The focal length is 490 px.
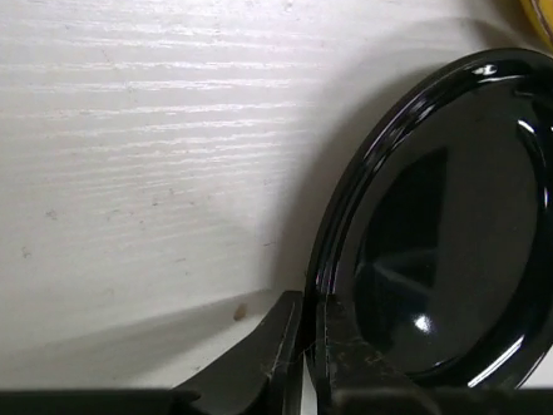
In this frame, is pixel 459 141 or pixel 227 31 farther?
pixel 459 141

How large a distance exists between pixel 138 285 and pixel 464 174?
0.380 ft

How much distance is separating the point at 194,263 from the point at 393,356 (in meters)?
0.086

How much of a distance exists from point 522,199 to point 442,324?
2.39 inches

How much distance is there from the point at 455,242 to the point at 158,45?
4.84 inches

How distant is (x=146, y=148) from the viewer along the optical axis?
0.409ft

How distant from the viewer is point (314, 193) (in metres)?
0.151

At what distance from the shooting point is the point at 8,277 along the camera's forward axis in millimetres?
118

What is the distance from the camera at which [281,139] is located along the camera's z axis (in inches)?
5.55

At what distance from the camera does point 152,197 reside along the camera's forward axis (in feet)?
0.422

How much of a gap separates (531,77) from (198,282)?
0.424 ft

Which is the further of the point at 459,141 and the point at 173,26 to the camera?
the point at 459,141

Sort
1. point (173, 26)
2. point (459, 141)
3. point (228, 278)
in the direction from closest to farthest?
point (173, 26) < point (228, 278) < point (459, 141)

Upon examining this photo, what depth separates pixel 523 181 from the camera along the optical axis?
0.189m

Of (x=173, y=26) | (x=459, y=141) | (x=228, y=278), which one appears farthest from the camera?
(x=459, y=141)

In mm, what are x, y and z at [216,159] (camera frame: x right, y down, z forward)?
(-16, -12, 134)

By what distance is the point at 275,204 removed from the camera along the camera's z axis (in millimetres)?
145

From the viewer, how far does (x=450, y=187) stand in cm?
17.1

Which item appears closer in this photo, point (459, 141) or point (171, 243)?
point (171, 243)

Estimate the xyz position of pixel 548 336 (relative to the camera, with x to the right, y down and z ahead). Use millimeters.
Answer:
(123, 58, 205)

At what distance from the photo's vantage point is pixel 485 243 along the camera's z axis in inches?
7.43

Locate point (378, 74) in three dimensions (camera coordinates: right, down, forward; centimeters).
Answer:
(3.1, -4.0, 15.0)

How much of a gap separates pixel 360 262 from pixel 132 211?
0.238 ft
